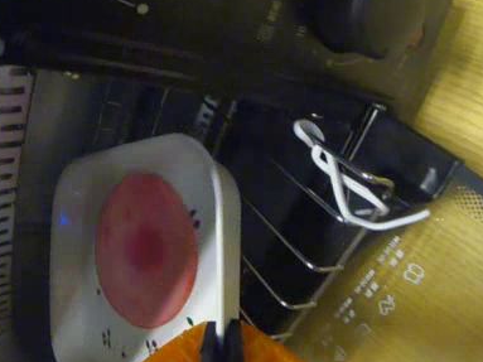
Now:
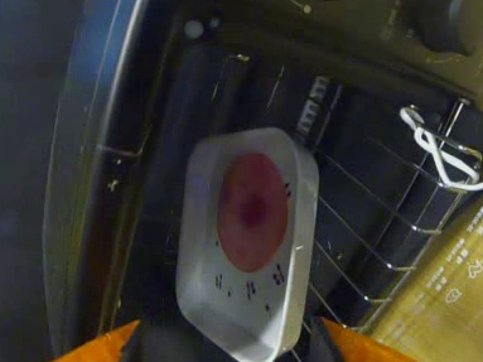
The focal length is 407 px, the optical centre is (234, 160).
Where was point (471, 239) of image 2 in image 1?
[381, 270]
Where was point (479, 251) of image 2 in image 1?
[391, 286]
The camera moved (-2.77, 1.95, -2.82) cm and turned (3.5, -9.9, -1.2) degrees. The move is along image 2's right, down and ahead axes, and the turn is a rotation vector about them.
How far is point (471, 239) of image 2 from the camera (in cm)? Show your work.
Same point in image 1: (381, 270)
Lens distortion: too large to triangulate
Estimated depth: about 19.0 cm
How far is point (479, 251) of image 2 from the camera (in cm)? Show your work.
Same point in image 1: (391, 286)
Lens distortion: too large to triangulate
Estimated depth: about 18.3 cm
